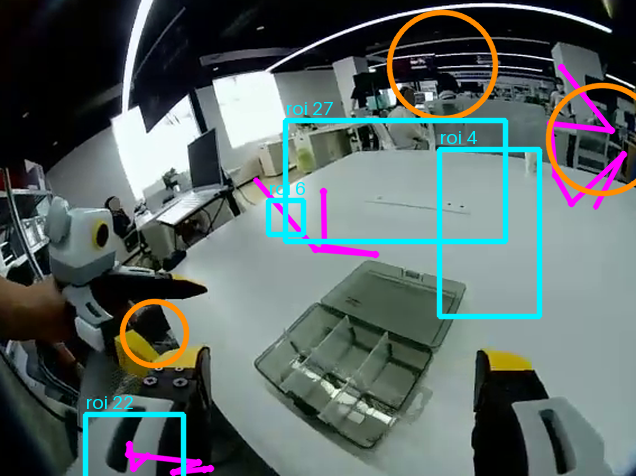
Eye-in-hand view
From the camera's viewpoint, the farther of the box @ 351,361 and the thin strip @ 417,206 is the thin strip.
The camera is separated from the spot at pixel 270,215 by 76.5 cm.
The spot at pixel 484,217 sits 42.2 cm from the camera.
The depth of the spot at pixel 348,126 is 374.4 cm.
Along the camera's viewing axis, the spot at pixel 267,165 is 493.6 cm out.
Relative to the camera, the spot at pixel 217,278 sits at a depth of 51.6 cm.
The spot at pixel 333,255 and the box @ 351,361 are 23.9 cm apart.
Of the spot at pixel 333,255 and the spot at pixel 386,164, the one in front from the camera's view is the spot at pixel 333,255.
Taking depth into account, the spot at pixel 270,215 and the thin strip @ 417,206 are 45.6 cm apart.
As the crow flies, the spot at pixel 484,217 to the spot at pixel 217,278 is 62.1 cm.
